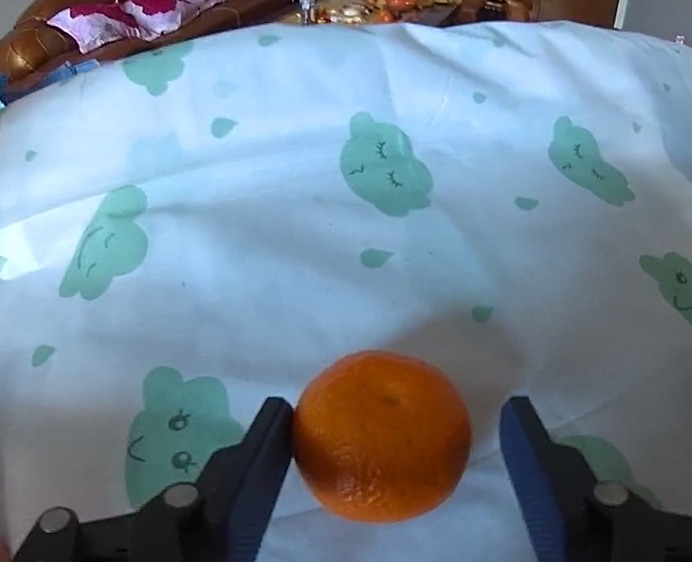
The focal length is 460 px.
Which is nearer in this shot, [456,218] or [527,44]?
[456,218]

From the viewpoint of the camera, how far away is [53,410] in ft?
0.469

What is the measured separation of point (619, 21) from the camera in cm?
303.7

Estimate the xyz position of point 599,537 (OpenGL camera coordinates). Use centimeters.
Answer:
(4.2, -4.4, -6.0)

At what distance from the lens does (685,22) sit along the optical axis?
6.549ft

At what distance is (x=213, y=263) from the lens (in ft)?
0.620

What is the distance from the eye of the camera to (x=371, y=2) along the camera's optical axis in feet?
5.534

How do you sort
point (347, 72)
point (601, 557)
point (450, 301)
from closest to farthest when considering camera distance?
point (601, 557)
point (450, 301)
point (347, 72)

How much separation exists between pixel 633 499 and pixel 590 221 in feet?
0.550

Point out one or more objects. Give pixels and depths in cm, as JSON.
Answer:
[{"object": "orange", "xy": [383, 435], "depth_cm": 9.9}, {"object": "tablecloth", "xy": [278, 201], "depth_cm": 21.4}]

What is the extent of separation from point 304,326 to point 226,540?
0.102 meters

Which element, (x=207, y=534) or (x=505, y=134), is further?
(x=505, y=134)

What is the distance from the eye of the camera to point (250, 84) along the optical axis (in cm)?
22.6

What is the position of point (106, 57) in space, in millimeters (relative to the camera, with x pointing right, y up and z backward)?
(-1055, 952, -1579)

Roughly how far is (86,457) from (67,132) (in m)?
0.178

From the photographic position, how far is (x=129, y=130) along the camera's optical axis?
0.217 m

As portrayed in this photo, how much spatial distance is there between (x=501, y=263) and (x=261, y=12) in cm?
288.6

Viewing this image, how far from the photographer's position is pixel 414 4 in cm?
167.3
